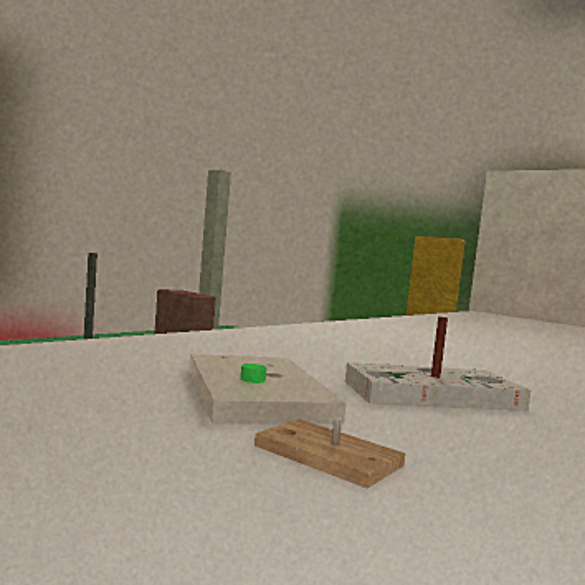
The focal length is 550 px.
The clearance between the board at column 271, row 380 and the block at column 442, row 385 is 5 cm.
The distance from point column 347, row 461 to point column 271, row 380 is 18 cm.
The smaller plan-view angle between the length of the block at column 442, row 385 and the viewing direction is 79°.
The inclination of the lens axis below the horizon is 5°.
